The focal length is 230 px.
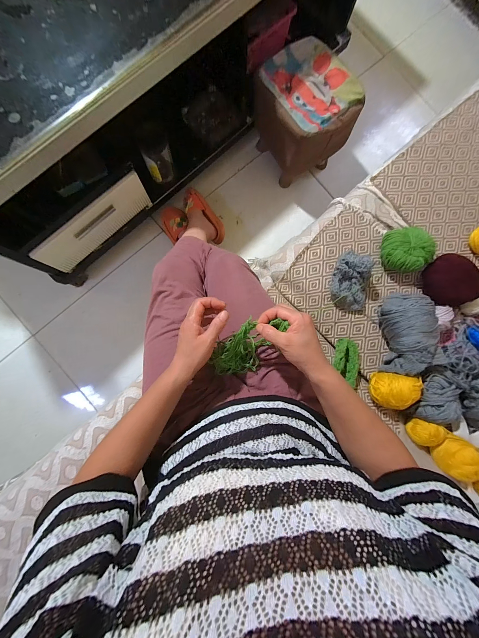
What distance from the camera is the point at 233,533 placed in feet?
0.640

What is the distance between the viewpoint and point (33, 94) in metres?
0.438

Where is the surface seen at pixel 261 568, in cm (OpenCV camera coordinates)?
(1.6, 18.8, 17.6)

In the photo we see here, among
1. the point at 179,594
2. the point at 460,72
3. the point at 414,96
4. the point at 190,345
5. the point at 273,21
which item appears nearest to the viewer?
the point at 179,594

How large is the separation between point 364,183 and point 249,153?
0.532 meters

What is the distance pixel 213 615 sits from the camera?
0.513 feet

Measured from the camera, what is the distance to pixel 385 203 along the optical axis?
516 mm

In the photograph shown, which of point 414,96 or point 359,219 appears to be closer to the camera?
point 359,219

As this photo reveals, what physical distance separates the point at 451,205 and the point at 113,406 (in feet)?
2.756

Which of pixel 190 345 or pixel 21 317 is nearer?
pixel 190 345

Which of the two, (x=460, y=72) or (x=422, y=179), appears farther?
(x=460, y=72)

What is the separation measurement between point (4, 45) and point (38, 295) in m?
0.669

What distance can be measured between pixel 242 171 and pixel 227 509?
1.002 meters

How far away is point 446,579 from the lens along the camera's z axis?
0.164 m

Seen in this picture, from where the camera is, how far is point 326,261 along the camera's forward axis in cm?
51.0

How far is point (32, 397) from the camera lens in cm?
79.1

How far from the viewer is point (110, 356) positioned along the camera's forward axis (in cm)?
89.1

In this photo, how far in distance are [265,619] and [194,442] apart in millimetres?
205

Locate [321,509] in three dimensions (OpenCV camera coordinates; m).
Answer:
(0.071, 0.166, 0.203)

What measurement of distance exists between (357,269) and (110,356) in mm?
875

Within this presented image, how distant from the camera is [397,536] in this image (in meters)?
0.195

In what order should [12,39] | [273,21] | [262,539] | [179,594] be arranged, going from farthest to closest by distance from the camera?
[273,21] → [12,39] → [262,539] → [179,594]

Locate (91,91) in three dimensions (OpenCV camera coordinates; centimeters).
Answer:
(-28.4, -43.9, 45.2)
